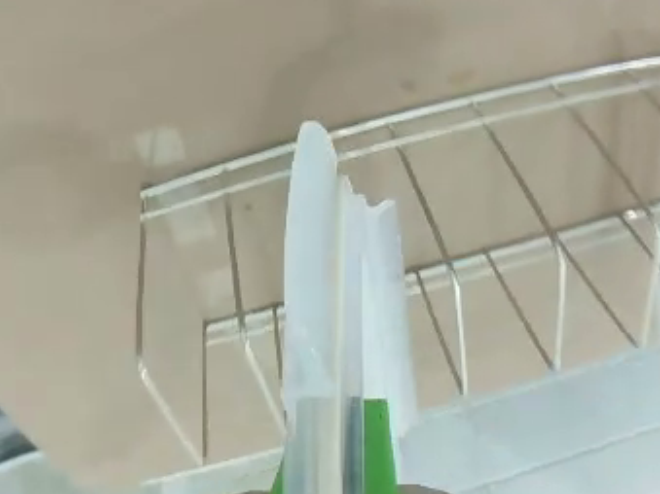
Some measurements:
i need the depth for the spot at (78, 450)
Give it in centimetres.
roughly 41.8cm
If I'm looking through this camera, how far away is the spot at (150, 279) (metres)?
roughly 0.345m
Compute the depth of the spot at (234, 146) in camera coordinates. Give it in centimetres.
roughly 30.6cm
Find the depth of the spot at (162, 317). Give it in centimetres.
roughly 36.1cm
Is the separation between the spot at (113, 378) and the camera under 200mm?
no
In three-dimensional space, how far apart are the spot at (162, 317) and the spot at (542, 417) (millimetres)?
roughly 1388mm
